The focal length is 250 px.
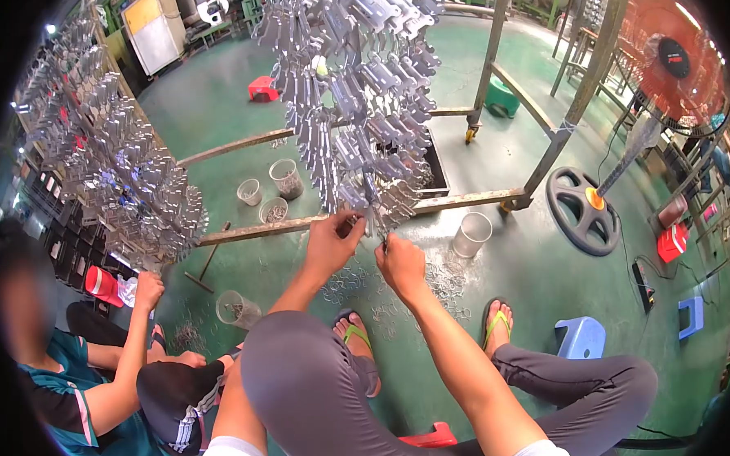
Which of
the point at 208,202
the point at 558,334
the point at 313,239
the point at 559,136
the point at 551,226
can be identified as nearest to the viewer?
the point at 313,239

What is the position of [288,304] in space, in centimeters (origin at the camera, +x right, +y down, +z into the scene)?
(-12.5, 12.5, 38.5)

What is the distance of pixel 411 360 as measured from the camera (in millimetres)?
633

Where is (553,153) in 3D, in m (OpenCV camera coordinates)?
(0.541, -0.217, 0.551)

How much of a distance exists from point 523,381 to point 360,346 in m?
0.427

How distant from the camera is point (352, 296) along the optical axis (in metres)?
0.767

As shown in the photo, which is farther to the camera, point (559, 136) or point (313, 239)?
point (559, 136)

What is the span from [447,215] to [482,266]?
235mm

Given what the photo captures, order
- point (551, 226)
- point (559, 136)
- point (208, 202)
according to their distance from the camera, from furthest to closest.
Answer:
1. point (208, 202)
2. point (551, 226)
3. point (559, 136)

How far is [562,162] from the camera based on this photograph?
95.8cm

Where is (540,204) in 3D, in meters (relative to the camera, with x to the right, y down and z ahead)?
(0.748, -0.098, 0.883)

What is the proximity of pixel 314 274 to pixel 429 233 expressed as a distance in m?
0.559

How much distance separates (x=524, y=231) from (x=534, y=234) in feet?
0.157

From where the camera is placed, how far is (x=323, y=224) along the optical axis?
1.330 ft

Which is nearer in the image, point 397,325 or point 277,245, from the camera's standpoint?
point 397,325

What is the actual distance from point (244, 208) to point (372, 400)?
0.869m

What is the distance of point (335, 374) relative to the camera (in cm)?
21.1

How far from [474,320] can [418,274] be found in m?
0.401

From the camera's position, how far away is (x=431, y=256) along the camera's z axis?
81.2 centimetres

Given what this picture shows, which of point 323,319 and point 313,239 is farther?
point 323,319

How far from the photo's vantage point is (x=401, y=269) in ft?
1.476

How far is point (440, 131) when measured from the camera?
42.86 inches

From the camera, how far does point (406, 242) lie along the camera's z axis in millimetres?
468
